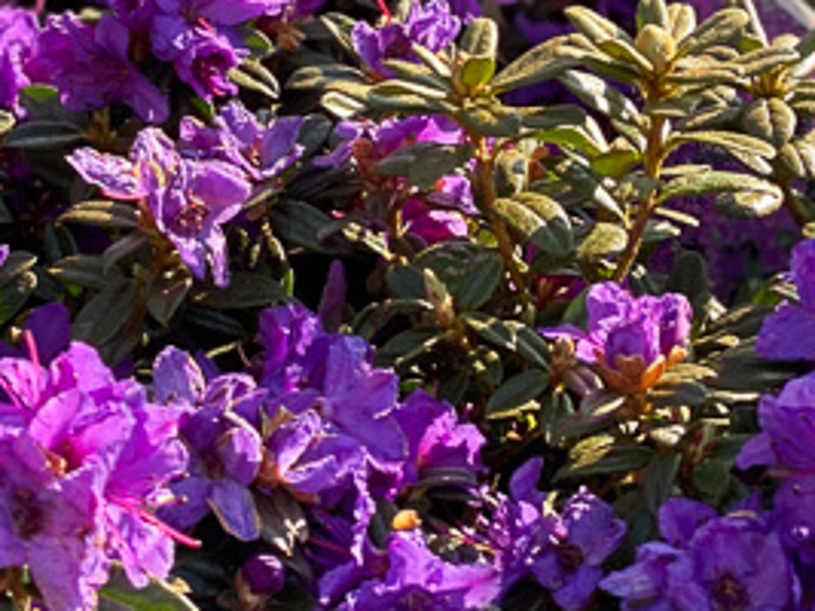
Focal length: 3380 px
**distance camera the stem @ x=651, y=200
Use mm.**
Roughly 605 mm.

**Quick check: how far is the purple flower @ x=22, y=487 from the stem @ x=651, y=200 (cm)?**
Around 13.7 cm.

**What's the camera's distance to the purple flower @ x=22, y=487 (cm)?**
About 53.7 cm from the camera.

